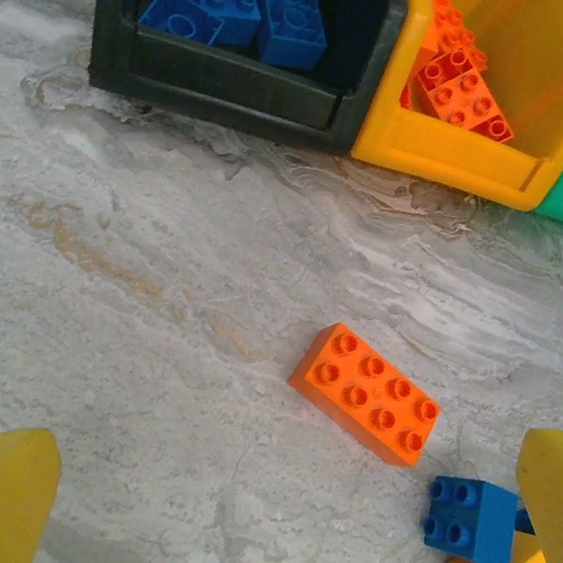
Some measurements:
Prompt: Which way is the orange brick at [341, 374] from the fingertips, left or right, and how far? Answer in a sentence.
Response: I'd say 2.3 cm to the right.

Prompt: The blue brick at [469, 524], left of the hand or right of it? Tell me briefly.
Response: Right, that's it.

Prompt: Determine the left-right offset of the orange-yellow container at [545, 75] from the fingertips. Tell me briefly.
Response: Estimate: 14.7 cm to the right.

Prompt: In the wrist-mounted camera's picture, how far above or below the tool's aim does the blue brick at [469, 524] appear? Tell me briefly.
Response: Just 10.2 cm down.

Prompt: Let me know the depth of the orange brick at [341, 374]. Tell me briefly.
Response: 19.3 cm from the camera.

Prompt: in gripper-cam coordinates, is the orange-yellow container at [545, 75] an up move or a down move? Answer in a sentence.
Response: Move the hand up.

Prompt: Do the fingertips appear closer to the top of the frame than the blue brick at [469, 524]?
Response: Yes.

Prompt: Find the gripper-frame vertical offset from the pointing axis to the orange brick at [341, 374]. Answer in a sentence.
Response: It's 4.6 cm down.

